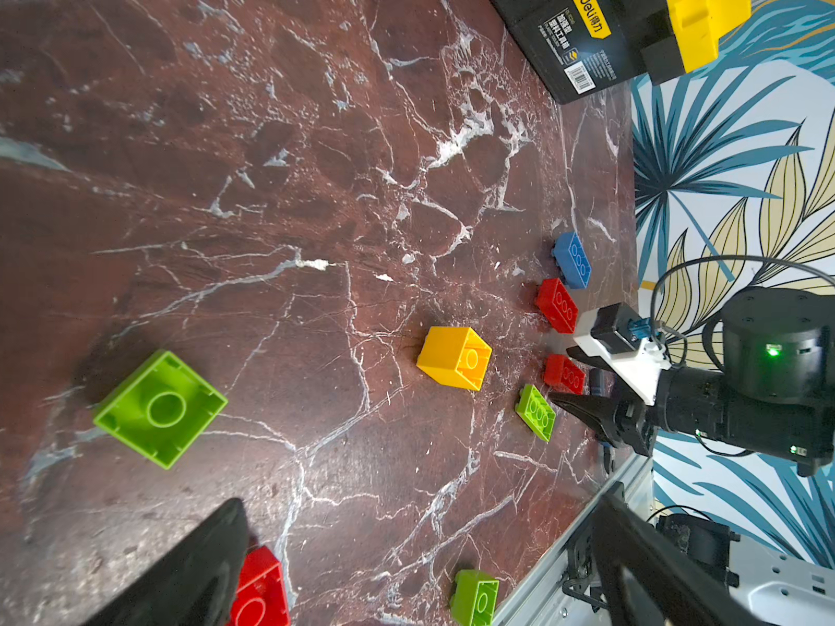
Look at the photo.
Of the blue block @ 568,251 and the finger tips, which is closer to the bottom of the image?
The finger tips.
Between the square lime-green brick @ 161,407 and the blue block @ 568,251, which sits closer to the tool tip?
The square lime-green brick.
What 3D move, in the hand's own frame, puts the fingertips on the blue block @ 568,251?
175 mm right; 39 mm down; 337 mm forward.
